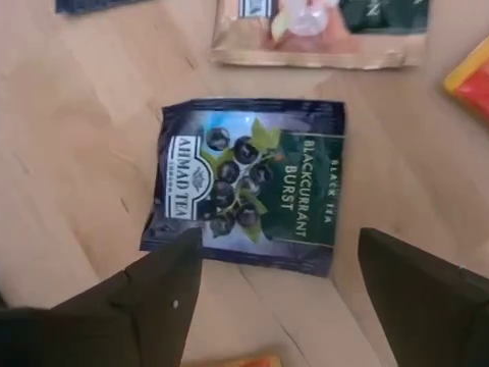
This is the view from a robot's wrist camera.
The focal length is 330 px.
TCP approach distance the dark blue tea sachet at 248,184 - 0.022 metres
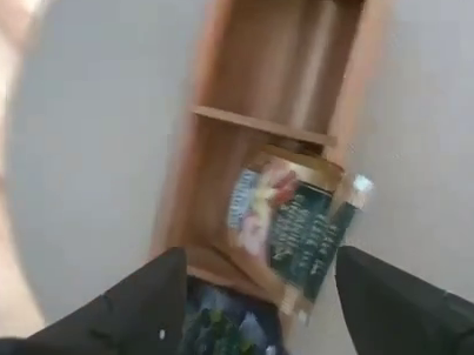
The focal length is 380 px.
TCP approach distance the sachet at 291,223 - 0.050 metres
